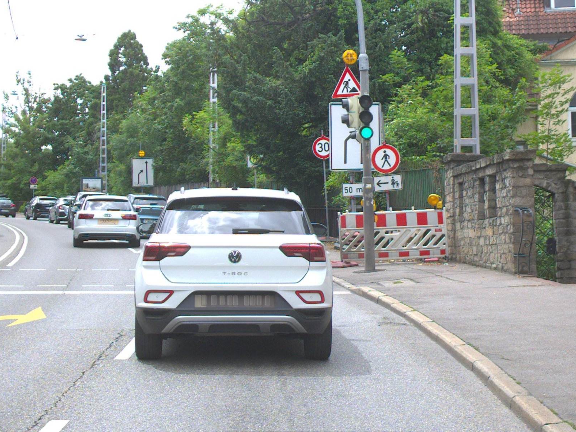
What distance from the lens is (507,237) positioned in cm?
2072

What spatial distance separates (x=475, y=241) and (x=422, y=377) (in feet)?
40.6

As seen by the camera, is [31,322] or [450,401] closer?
[450,401]

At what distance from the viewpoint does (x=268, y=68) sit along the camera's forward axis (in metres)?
37.9

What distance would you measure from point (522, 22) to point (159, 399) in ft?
110

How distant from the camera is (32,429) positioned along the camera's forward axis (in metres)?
8.27

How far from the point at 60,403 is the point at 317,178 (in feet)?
87.2

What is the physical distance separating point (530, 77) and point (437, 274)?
16.5 meters

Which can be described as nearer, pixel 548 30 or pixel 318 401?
pixel 318 401

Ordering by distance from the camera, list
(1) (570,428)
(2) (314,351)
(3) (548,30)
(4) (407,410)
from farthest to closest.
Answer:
(3) (548,30)
(2) (314,351)
(4) (407,410)
(1) (570,428)

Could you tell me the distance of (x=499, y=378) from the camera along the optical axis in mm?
9911

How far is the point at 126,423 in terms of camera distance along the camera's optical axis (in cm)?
867

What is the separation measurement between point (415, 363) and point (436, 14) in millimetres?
22078

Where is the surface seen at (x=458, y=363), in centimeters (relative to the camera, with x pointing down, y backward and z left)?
(136, -1137, -157)

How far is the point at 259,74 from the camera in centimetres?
3671

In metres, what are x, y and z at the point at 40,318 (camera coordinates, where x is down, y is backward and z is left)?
(1.27, -15.47, 3.10)

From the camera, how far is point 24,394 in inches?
381

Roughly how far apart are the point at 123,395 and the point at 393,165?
15.9 meters

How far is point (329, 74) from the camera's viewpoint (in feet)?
111

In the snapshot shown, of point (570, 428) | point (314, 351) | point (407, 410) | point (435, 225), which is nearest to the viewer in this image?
point (570, 428)

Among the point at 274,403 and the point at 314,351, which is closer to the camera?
the point at 274,403

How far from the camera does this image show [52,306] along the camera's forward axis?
17.1 m

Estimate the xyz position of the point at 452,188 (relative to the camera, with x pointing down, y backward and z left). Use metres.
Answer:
(-0.54, -24.73, -3.29)
